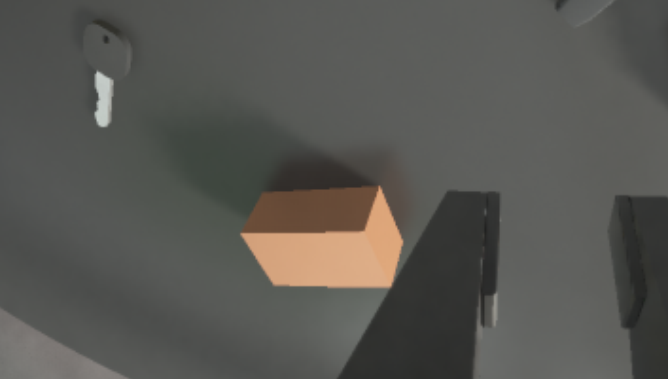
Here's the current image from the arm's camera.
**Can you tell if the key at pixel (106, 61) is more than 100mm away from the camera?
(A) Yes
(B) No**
(A) Yes

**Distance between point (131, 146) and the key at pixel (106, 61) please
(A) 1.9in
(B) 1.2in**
(A) 1.9in

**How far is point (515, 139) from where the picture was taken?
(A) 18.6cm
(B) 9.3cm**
(A) 18.6cm

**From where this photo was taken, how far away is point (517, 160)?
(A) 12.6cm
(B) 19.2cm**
(B) 19.2cm

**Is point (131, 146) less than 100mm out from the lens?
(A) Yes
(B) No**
(B) No

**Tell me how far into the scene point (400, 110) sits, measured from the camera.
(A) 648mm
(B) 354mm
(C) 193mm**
(C) 193mm

